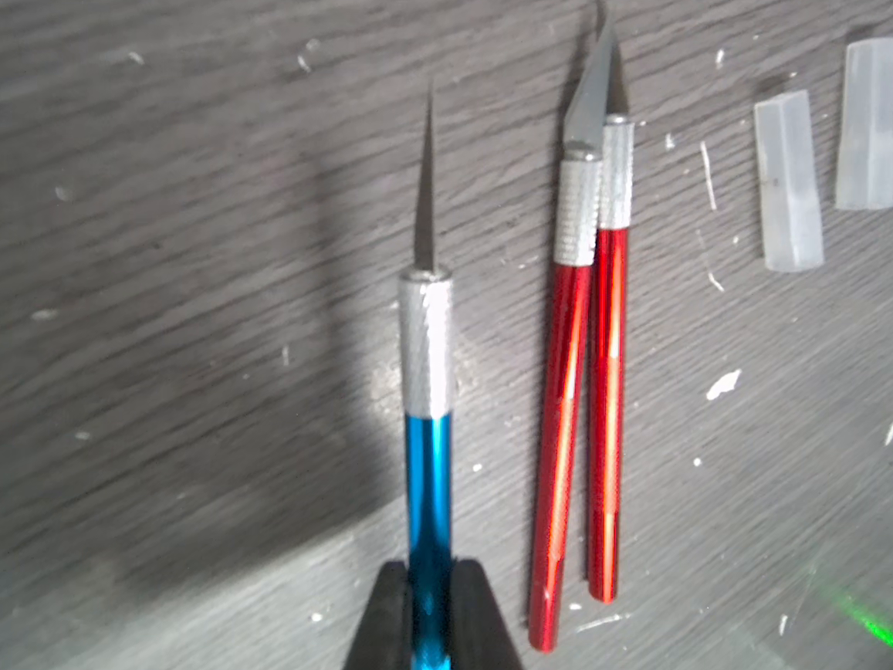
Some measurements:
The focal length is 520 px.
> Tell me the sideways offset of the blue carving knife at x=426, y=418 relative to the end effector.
1 millimeter right
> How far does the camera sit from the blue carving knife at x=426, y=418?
78 millimeters
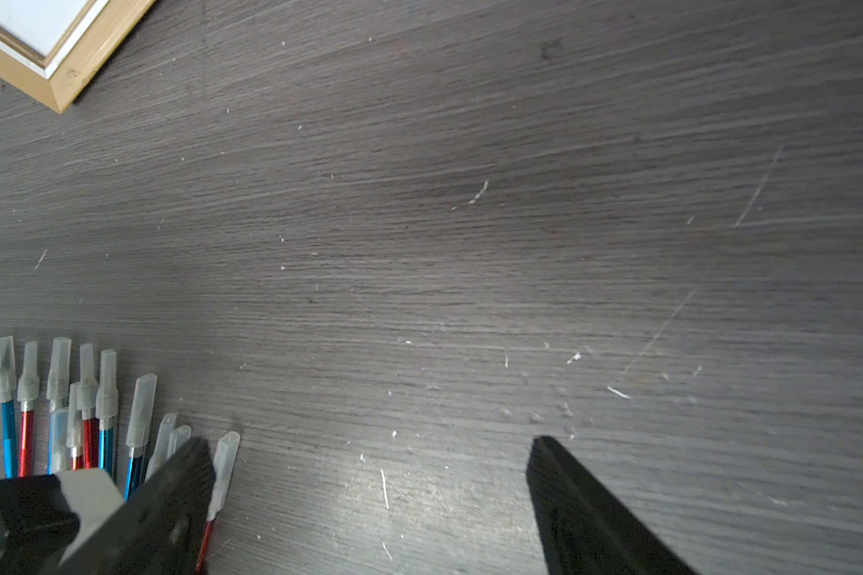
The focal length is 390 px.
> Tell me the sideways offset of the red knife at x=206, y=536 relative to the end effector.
33 millimeters left
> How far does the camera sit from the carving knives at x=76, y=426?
265 millimeters
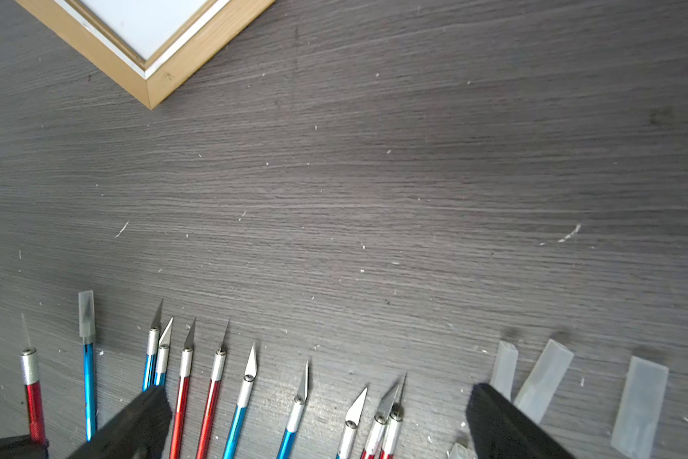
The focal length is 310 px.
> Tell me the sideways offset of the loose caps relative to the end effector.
143 millimeters right
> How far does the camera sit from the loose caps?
142 millimeters
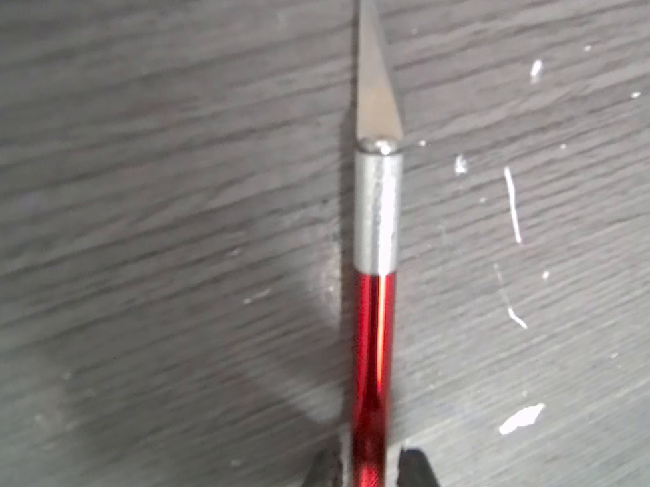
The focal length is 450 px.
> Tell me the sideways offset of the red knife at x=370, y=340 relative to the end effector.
2 millimeters right
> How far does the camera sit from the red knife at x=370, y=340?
82 millimeters
